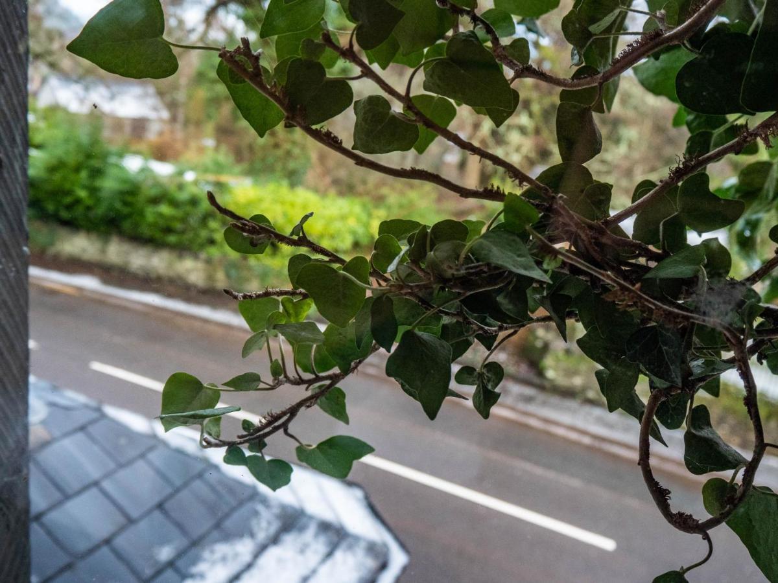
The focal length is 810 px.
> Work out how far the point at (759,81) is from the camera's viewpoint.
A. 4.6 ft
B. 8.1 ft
B. 8.1 ft
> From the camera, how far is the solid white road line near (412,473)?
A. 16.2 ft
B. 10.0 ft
A. 16.2 ft
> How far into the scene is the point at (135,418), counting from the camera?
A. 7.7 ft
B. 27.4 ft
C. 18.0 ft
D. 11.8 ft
C. 18.0 ft
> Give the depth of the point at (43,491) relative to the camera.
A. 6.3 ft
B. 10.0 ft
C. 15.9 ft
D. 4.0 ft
C. 15.9 ft
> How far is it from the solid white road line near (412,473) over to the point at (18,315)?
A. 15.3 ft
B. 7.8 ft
B. 7.8 ft
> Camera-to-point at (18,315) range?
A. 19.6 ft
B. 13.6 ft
B. 13.6 ft
